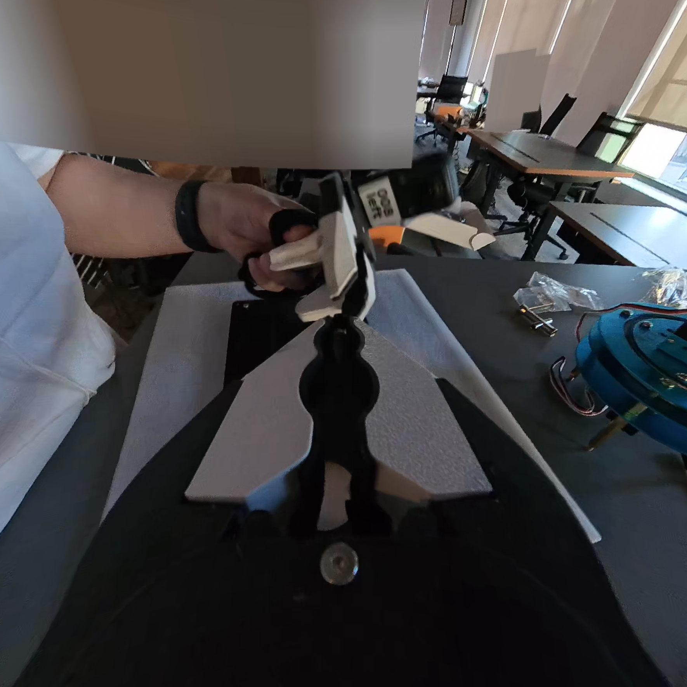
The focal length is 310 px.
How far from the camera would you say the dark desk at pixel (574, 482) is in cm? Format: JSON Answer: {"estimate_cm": 21.4}
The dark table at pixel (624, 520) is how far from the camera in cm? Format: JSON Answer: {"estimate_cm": 19.7}
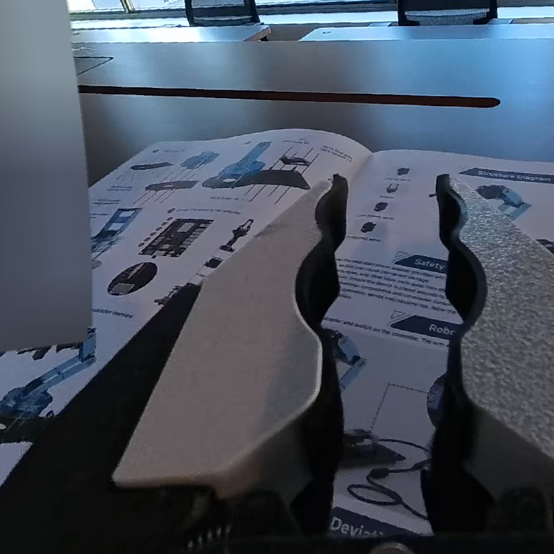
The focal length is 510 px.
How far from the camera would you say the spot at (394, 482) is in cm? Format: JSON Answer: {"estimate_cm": 18.1}
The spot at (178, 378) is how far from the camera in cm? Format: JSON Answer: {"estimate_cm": 8.4}
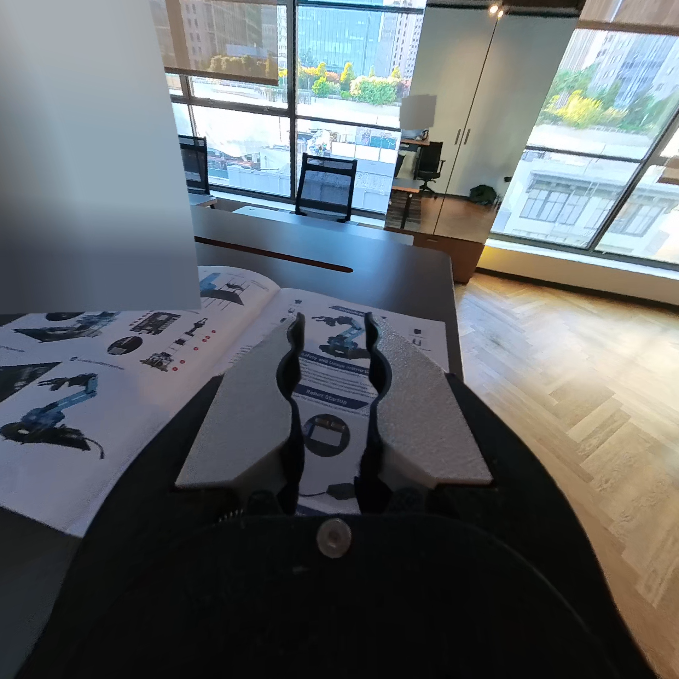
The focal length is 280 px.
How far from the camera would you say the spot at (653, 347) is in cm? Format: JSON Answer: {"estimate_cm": 232.3}
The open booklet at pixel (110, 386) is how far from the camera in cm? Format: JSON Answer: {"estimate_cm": 20.9}
